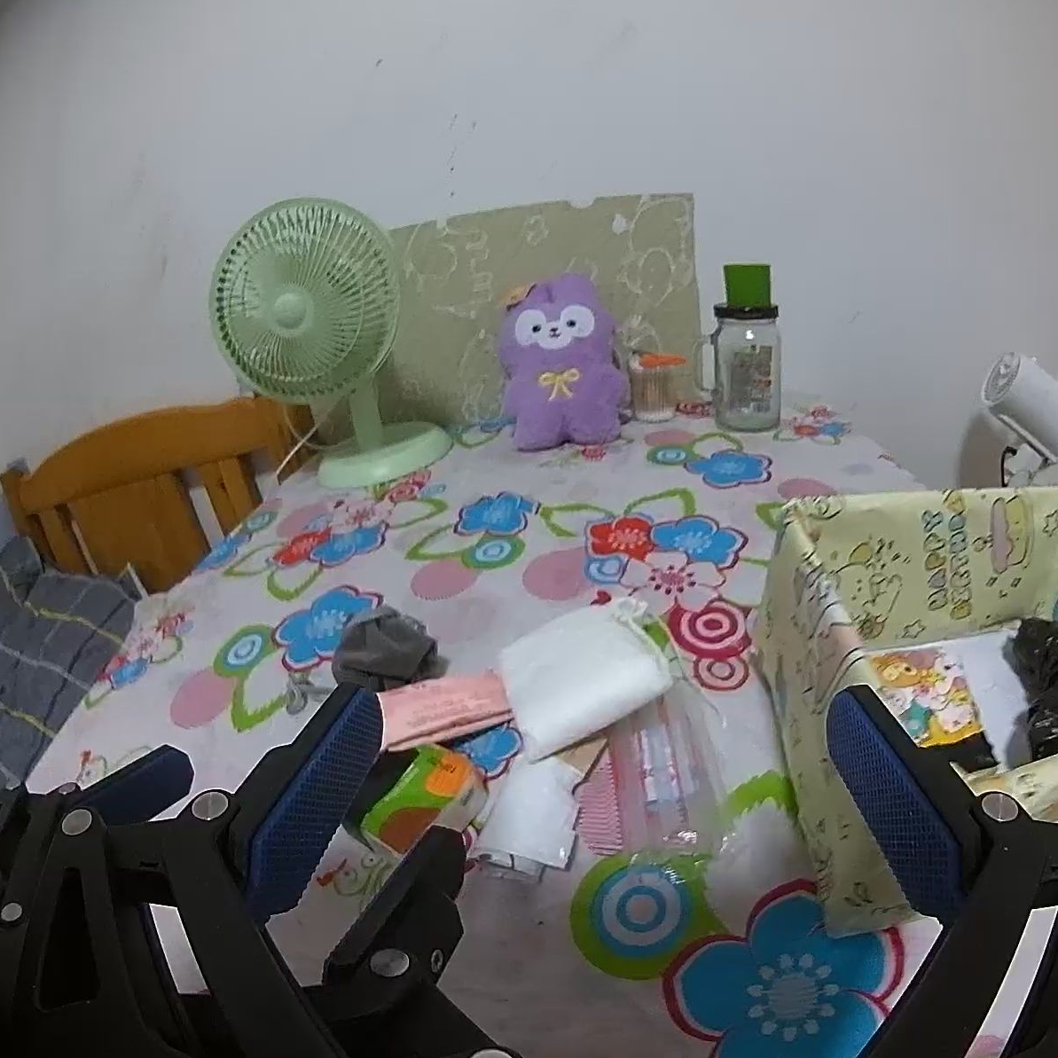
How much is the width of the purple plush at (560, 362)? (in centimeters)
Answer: Approx. 13 centimeters.
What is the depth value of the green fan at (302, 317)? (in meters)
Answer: Approx. 0.43 meters.
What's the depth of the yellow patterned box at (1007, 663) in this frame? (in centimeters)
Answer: Approx. 23 centimeters.
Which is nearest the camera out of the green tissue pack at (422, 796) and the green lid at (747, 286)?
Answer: The green tissue pack.
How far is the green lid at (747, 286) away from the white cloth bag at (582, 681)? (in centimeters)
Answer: Approx. 47 centimeters.
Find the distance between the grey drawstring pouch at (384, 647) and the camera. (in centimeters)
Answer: Approx. 27 centimeters.
